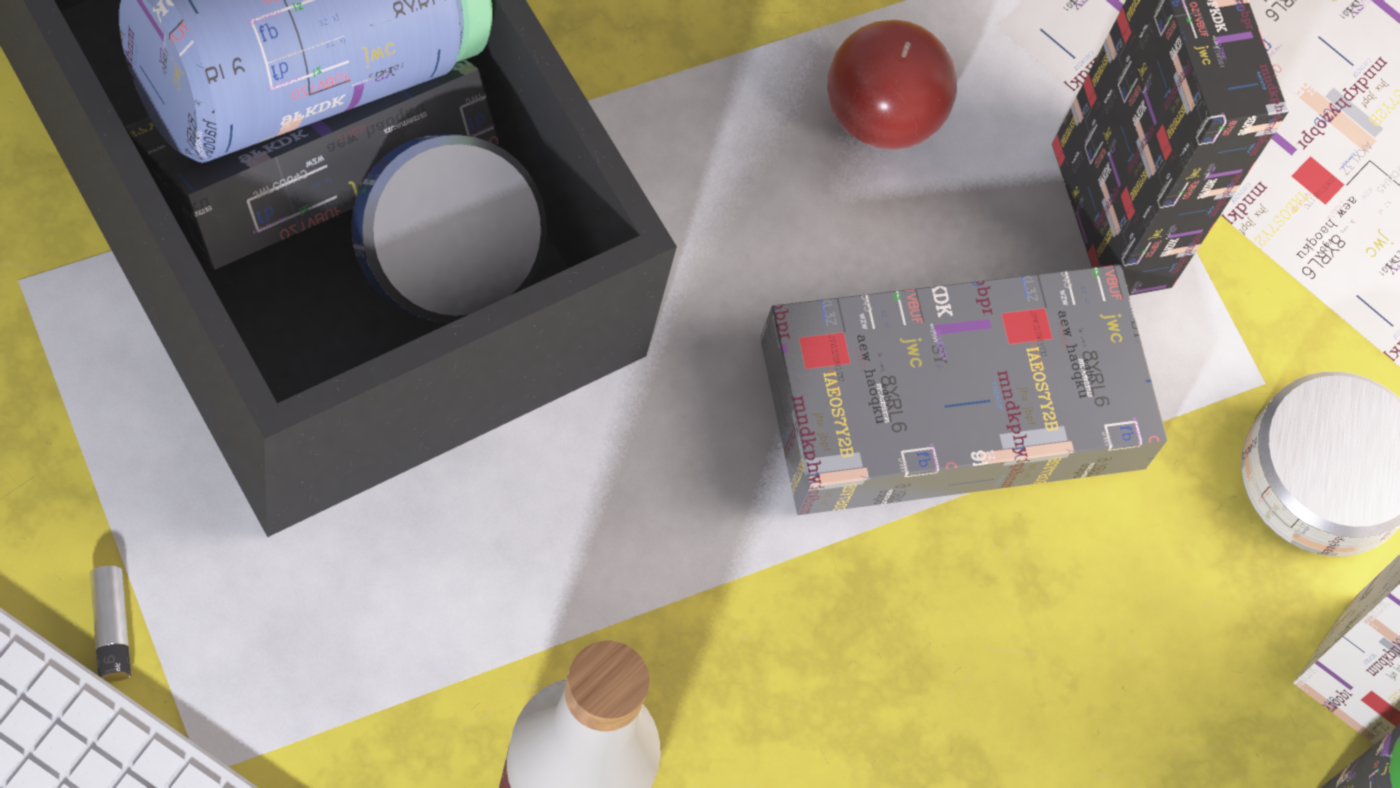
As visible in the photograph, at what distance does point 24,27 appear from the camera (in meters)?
1.279

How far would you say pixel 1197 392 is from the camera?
138.2 centimetres

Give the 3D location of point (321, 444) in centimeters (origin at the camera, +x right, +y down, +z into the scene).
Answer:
(-16.3, 2.2, 122.4)

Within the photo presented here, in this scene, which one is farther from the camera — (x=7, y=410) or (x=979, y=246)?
(x=979, y=246)

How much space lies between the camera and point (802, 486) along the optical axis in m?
1.311

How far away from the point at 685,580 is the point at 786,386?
0.333 ft

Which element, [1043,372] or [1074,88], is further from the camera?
[1074,88]

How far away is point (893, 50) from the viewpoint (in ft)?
4.485

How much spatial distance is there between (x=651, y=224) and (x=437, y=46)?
125 mm

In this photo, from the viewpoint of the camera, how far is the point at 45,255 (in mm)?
1332

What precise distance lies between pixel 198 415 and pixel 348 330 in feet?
0.265

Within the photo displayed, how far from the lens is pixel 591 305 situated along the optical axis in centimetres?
125.0

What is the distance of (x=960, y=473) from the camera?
1.316 metres

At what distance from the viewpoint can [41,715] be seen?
4.034ft

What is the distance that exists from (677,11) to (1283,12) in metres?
0.318

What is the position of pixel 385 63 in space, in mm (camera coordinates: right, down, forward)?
(-138, -145, 1248)

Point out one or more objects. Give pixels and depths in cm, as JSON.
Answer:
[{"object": "can", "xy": [1327, 464], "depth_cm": 133.7}, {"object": "battery", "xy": [110, 623], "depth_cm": 125.2}]

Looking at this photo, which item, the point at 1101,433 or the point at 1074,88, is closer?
the point at 1101,433
